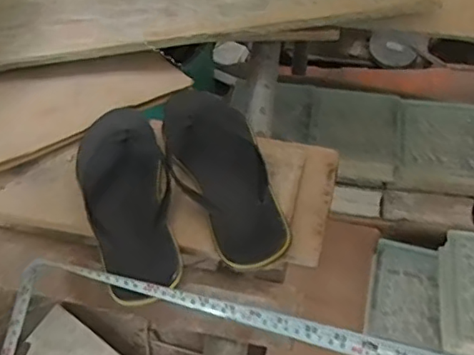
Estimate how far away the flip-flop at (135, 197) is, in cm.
64.6
